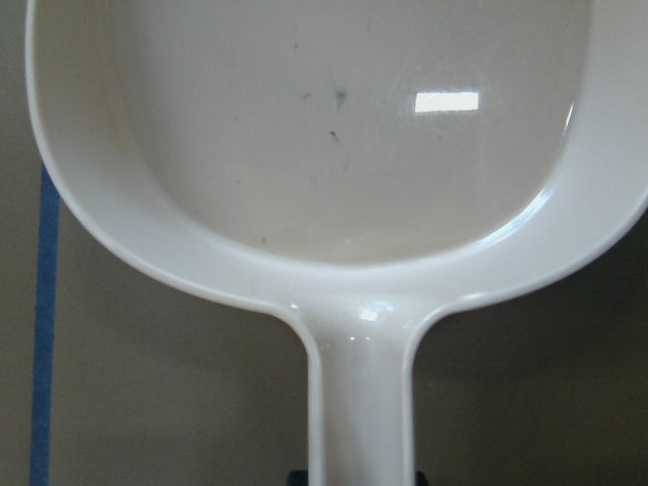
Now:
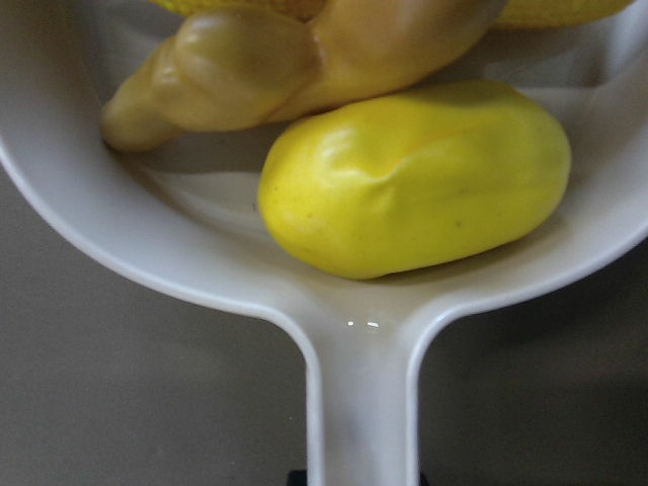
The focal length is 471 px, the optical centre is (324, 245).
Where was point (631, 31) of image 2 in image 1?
out of view
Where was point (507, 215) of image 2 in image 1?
out of view
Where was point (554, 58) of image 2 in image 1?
out of view
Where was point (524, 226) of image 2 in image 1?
out of view
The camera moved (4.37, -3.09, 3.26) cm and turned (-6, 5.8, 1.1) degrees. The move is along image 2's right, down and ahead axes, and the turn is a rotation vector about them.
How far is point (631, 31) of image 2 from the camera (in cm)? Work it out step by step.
Match in image 1: out of view, so can't triangulate
Depth ≈ 17.2 cm
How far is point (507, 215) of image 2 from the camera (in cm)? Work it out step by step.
Match in image 1: out of view, so can't triangulate
Depth ≈ 13.7 cm
